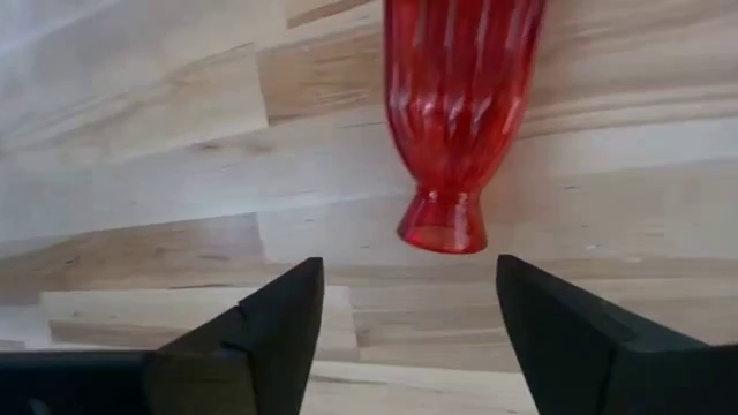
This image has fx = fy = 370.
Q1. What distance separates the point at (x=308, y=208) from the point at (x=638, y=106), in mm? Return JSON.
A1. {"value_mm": 150}

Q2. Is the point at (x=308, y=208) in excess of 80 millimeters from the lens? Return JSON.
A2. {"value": true}

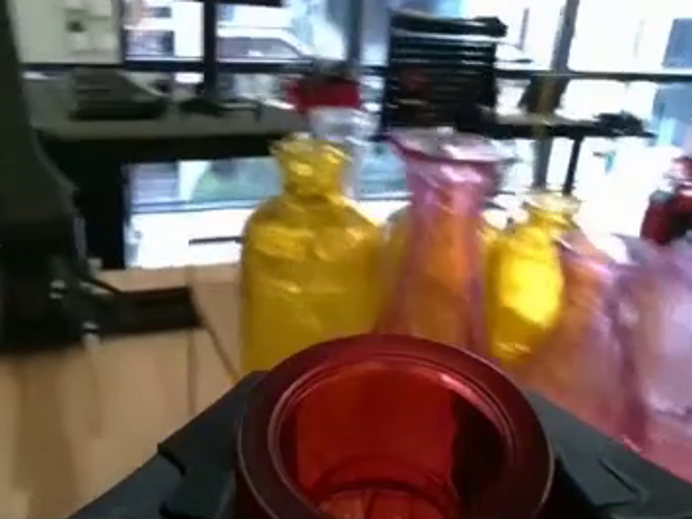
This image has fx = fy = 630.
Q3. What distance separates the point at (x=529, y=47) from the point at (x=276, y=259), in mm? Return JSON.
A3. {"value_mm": 4088}

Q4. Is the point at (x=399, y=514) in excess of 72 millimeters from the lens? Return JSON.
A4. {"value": true}

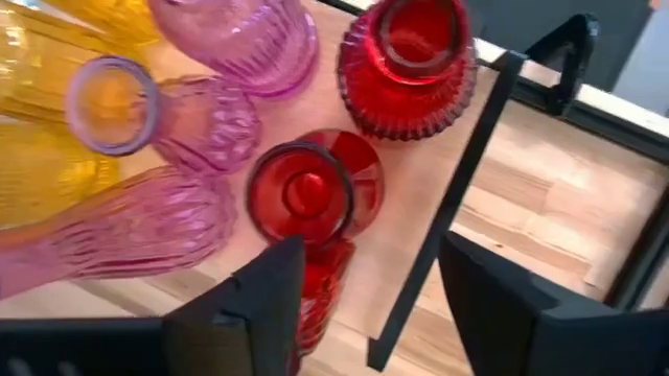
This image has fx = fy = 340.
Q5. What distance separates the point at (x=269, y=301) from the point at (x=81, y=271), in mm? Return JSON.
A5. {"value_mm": 141}

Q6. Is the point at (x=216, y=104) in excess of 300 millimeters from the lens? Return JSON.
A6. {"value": false}

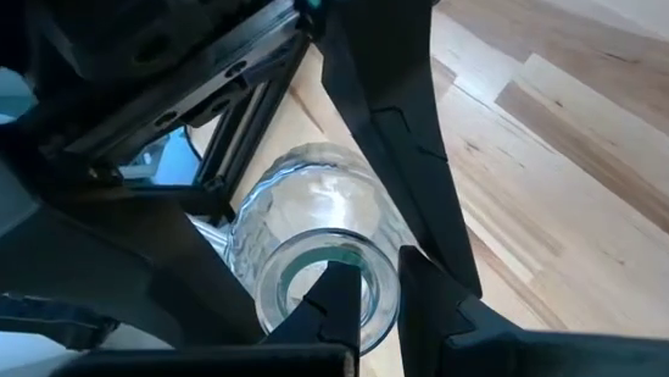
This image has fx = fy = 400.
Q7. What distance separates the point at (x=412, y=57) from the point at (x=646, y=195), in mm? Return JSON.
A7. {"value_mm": 246}

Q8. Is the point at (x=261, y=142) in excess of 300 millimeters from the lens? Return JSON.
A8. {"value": true}

